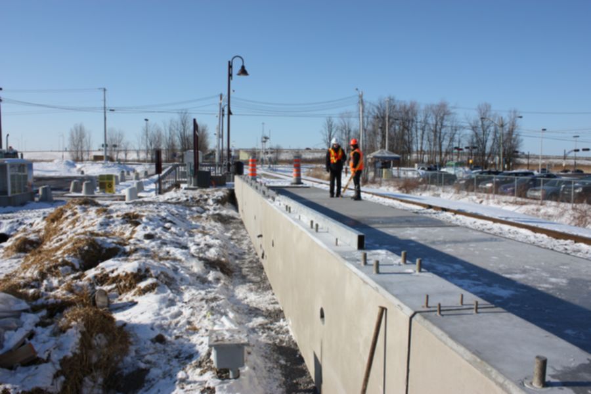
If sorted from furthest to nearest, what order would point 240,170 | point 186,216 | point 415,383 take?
point 240,170
point 186,216
point 415,383

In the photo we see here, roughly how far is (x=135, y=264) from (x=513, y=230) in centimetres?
773

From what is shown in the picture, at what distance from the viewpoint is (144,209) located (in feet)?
45.7

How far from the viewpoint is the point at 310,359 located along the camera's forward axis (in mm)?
4949

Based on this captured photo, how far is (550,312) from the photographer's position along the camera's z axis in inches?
154

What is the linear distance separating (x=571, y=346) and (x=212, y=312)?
197 inches

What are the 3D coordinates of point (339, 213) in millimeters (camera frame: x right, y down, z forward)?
(995, 376, 10500)

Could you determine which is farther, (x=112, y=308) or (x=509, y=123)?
(x=509, y=123)

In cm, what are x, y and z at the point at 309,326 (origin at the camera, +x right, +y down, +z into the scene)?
(15, 136, 494)

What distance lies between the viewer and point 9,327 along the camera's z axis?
17.2 feet

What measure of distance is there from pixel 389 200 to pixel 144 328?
12673 mm

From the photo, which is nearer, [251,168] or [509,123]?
[251,168]

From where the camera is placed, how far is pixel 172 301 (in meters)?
7.01

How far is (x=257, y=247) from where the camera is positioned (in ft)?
34.7

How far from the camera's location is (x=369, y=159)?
160 ft

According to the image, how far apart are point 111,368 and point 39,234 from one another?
9.42 m

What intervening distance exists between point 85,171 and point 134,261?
197 ft

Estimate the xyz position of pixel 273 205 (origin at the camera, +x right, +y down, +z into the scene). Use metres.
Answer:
(-0.38, 0.15, 8.00)

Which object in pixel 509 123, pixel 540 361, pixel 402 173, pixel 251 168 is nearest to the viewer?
pixel 540 361

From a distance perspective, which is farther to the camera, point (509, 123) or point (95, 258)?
point (509, 123)

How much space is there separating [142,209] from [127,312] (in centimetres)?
789

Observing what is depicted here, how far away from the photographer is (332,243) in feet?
15.0

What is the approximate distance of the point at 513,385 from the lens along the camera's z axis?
178 centimetres
